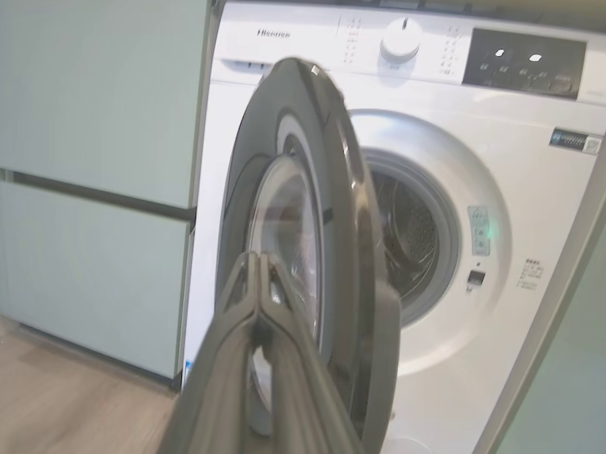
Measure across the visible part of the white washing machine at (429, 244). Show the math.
Real span ≈ 58.7 cm
Edges: (197, 217), (557, 260)
Apparent span = sqrt((557 - 197)^2 + (260 - 217)^2) = 363 px
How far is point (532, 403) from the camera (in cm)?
54.1
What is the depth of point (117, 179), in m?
0.666
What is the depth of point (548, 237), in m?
0.473
